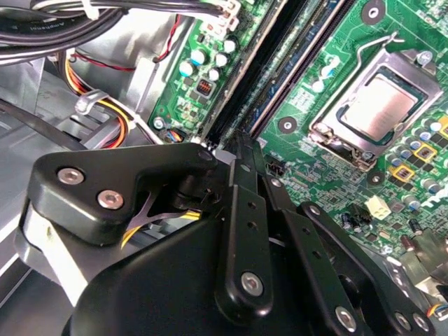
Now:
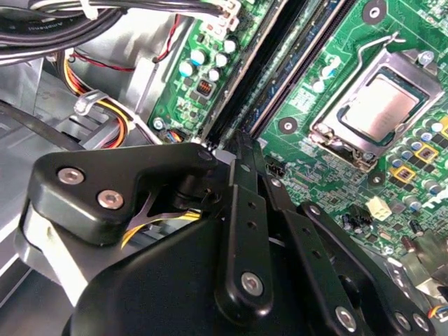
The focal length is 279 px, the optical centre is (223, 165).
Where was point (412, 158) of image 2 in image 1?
[411, 157]
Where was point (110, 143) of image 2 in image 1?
[111, 142]
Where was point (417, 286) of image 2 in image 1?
[416, 285]
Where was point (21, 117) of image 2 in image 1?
[23, 116]
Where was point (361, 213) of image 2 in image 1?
[360, 212]
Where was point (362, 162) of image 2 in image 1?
[362, 162]
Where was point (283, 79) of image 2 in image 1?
[283, 79]
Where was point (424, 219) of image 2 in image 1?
[423, 218]
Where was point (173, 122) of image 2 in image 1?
[174, 122]
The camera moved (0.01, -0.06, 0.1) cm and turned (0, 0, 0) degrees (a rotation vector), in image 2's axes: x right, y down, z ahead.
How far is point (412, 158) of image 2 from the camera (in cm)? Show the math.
Same point in image 1: (411, 157)
Lens distortion: small
Corrected for the turn = (411, 157) rotated by (0, 0, 0) degrees = (411, 157)
Shift in x = 411 − 412 = -1 px, too small to triangulate
Depth by eye ≈ 17.9 cm
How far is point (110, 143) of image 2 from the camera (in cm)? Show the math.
Same point in image 1: (111, 142)
Lens distortion: small
Corrected for the turn = (111, 142) rotated by (0, 0, 0) degrees = (111, 142)
Shift in x = 111 − 110 = 1 px, too small to triangulate
Depth by eye ≈ 16.7 cm
